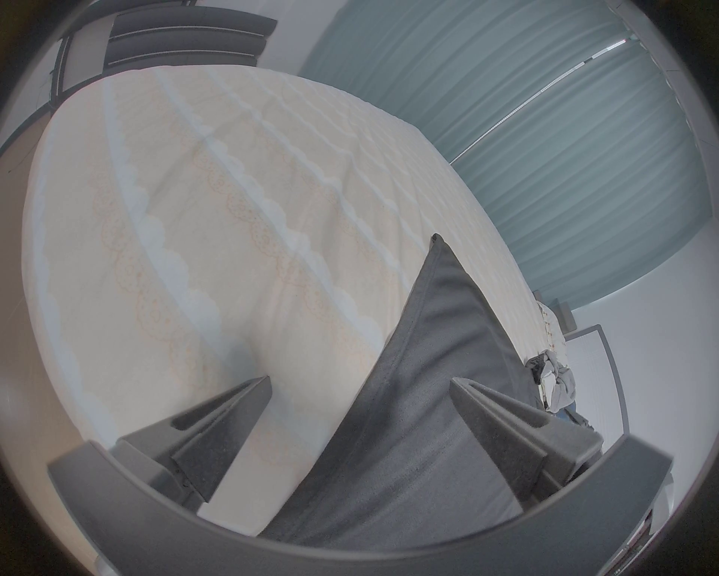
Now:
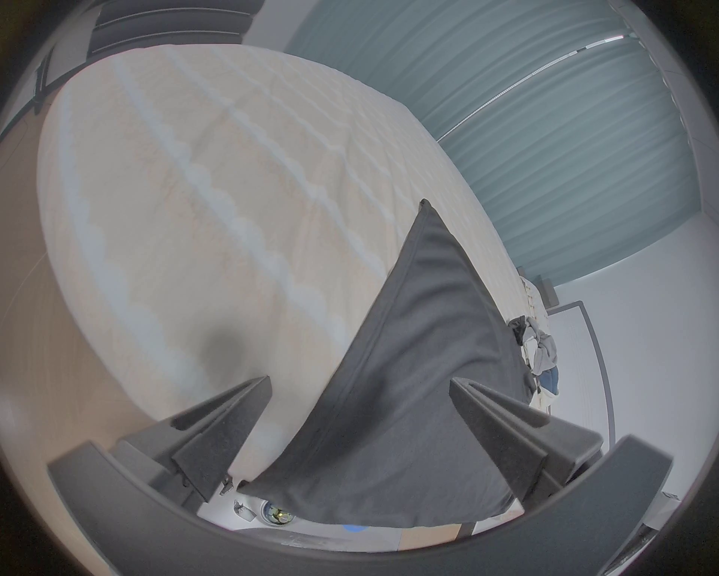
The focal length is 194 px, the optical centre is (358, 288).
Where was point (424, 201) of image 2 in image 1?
[435, 237]
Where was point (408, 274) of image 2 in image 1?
[411, 337]
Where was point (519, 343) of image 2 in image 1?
[537, 382]
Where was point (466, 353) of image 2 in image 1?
hidden
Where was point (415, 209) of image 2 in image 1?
[425, 247]
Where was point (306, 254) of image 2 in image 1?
[274, 333]
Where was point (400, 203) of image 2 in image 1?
[407, 241]
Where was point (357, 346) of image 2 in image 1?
[337, 442]
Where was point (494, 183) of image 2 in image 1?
[509, 205]
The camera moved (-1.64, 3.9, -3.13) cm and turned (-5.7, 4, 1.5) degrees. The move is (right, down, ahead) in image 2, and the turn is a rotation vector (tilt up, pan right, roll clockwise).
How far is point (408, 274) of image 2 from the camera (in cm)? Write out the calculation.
Same point in image 1: (411, 337)
Lens distortion: small
Without the rotation = (411, 337) rotated by (5.7, -4, -1.5) degrees = (397, 315)
Shift in y = 315 − 274 = 41 px
Pixels from centre = 315 − 288 = 27 px
Depth = (focal length × move down − pixels from centre × move ahead) ÷ shift = (194 × 3.9 − 27 × (-3.13)) ÷ 41 = (756.6 − (-84.51)) ÷ 41 = 841.11 ÷ 41 = 20.5 cm
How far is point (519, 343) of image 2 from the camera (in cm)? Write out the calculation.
Same point in image 1: (537, 382)
Lens distortion: too large to triangulate
Estimated depth ≈ 47.6 cm
